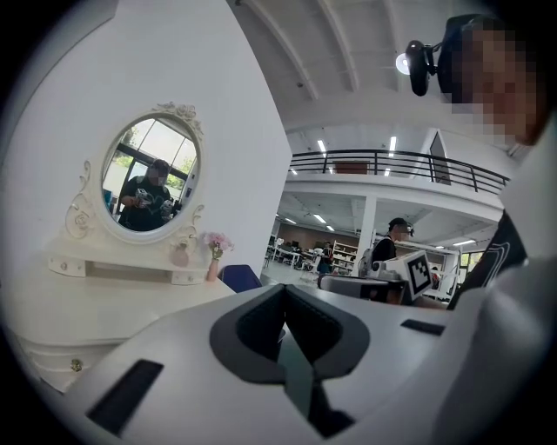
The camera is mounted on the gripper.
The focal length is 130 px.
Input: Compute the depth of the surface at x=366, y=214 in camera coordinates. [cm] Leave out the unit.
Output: 247
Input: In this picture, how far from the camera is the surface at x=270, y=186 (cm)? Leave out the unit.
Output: 120
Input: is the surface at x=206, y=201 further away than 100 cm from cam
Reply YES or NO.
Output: NO
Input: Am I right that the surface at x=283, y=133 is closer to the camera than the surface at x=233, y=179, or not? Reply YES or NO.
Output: NO
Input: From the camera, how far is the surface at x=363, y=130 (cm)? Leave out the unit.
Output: 386
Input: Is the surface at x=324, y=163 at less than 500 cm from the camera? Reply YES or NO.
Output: YES
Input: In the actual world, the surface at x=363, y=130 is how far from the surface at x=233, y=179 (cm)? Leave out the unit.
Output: 558
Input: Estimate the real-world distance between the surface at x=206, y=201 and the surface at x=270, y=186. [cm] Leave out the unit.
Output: 63
